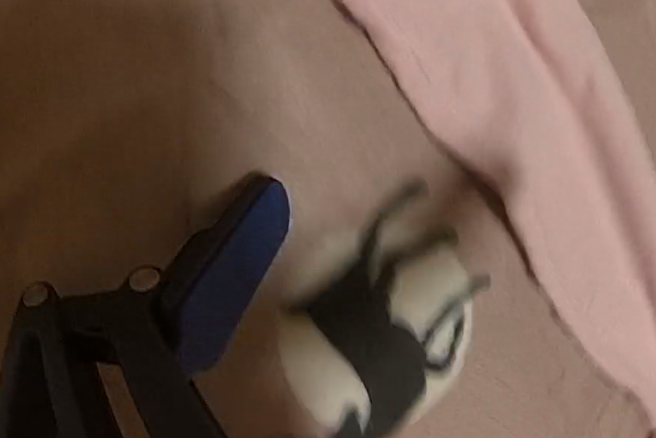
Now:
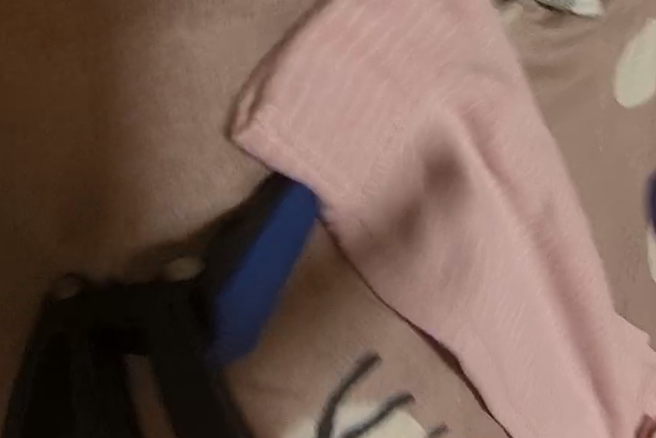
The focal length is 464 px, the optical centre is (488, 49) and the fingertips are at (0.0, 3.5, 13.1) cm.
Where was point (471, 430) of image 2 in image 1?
[515, 291]
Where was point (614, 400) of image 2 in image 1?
out of view
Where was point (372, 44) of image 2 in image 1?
out of view
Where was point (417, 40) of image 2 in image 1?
out of view
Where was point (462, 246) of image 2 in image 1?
[508, 102]
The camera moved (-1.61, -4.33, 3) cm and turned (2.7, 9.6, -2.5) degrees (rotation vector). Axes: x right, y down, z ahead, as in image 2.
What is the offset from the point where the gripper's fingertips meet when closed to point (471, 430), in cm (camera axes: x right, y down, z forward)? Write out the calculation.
In image 1: (515, 291)
Lens distortion: too large to triangulate
Depth ≈ 14.5 cm
Right of the camera ≈ -0.7 cm
Down from the camera ≈ 15.9 cm
From the fingertips = (right, down, depth) − fingertips = (-0.7, 15.9, 14.5) − (0.0, 3.5, 13.1) = (-0.7, 12.4, 1.4) cm
Between the fingers? no
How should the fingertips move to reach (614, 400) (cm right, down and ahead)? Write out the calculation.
In image 1: out of view, so can't triangulate
Depth ≈ 24.9 cm
Right of the camera ≈ 8.9 cm
Down from the camera ≈ 24.9 cm
From the fingertips = (right, down, depth) − fingertips = (8.9, 24.9, 24.9) − (0.0, 3.5, 13.1) = (8.9, 21.4, 11.8) cm
Between the fingers? no
